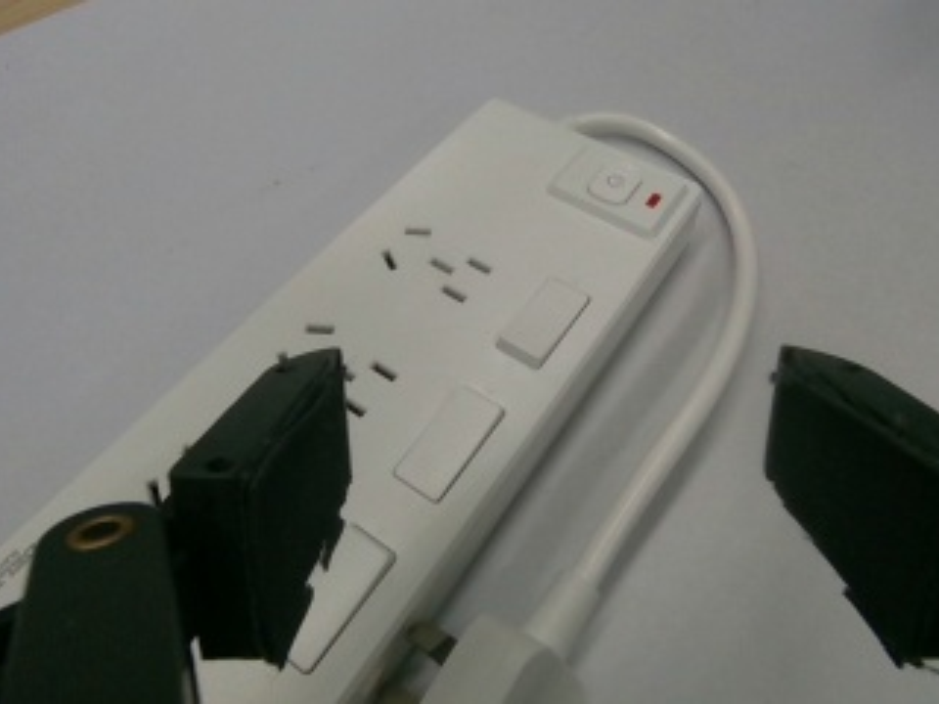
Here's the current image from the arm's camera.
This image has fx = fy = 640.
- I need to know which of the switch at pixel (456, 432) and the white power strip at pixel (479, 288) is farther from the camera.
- The white power strip
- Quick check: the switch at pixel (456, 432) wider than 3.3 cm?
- No
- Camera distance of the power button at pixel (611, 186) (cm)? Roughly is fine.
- ~20 cm
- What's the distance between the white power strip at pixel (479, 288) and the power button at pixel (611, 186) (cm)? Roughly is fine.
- ~6 cm
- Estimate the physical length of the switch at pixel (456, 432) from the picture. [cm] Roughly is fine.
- ~3 cm
